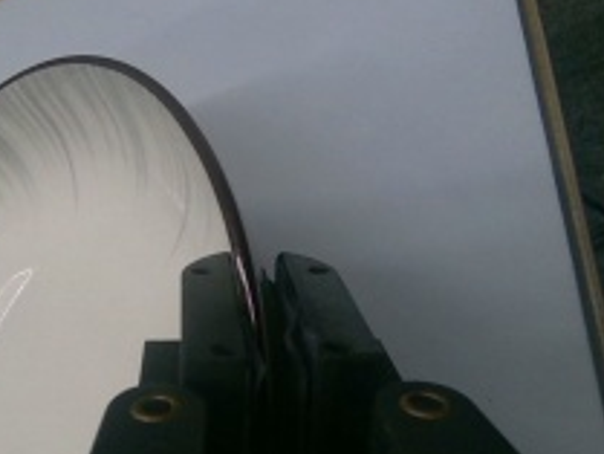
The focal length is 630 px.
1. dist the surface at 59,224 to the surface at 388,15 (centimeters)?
A straight line from the surface at 59,224 to the surface at 388,15 would be 10.9 centimeters long.
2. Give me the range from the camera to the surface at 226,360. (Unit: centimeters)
Looking through the camera, the surface at 226,360 is about 7.4 centimeters away.
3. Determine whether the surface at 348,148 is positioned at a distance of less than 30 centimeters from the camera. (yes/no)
yes
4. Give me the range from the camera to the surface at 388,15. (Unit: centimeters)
Looking through the camera, the surface at 388,15 is about 17.6 centimeters away.
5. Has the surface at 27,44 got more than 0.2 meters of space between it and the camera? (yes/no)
yes
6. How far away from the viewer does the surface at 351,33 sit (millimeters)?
From the viewpoint of this photo, the surface at 351,33 is 180 millimeters away.
